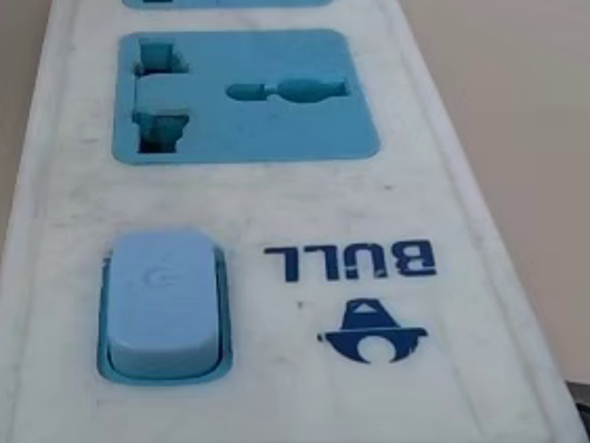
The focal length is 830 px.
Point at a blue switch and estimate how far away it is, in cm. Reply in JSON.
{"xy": [164, 271], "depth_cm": 8.2}
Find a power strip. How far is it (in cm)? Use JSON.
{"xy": [271, 381], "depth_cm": 7.6}
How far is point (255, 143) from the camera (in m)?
0.10
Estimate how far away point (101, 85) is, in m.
0.12
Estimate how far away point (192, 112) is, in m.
0.11
